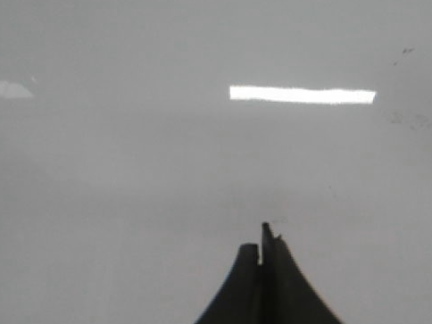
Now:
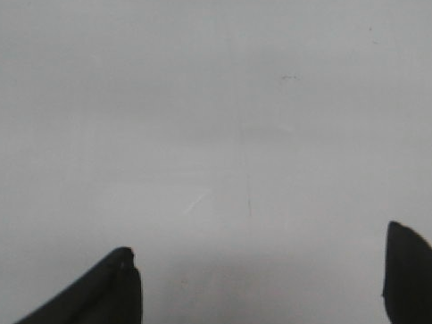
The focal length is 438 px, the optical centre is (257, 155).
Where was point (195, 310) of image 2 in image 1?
out of view
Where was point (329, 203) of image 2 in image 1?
hidden
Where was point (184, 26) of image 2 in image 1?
[204, 187]
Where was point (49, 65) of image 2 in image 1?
[107, 217]
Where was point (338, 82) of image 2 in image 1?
[314, 222]
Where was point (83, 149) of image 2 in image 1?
[123, 281]
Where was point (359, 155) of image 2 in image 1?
[335, 279]
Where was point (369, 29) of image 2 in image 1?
[331, 185]
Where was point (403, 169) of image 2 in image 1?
[371, 289]
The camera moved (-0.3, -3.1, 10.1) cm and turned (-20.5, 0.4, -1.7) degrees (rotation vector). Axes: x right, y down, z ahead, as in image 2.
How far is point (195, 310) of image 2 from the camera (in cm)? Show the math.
In image 1: out of view, so can't triangulate
Depth by eye ≈ 35.7 cm
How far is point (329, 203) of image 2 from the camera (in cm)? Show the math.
In image 1: hidden, so can't triangulate
Depth by eye ≈ 30.5 cm
